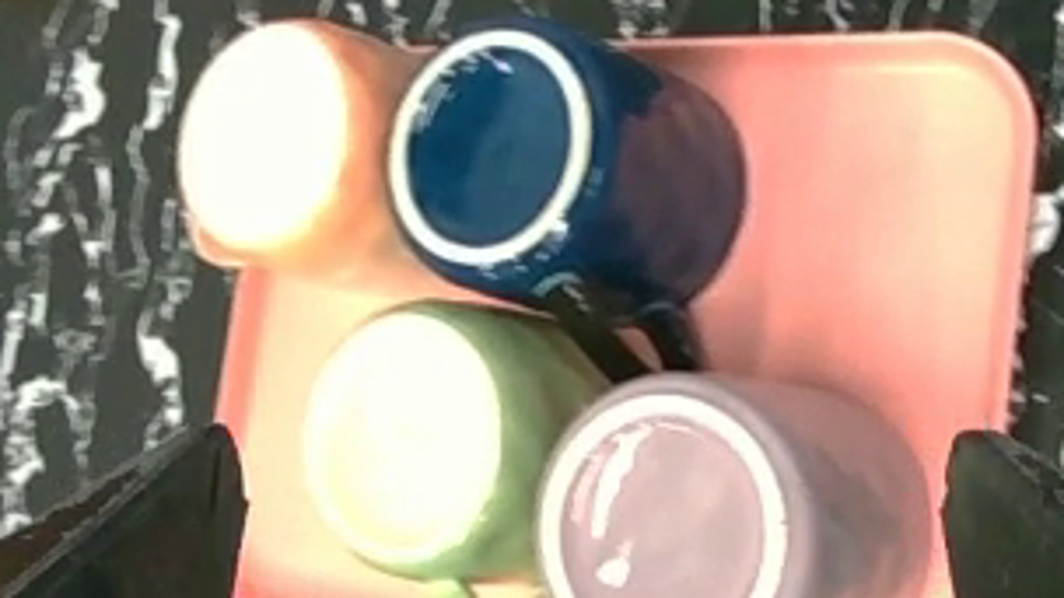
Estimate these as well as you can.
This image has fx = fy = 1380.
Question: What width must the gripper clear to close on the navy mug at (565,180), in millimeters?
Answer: 111

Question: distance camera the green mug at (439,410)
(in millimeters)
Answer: 390

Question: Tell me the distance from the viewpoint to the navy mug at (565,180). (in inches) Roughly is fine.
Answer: 15

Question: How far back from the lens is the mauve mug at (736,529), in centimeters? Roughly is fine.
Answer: 34

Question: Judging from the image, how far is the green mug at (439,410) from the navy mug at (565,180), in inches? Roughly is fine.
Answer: 3

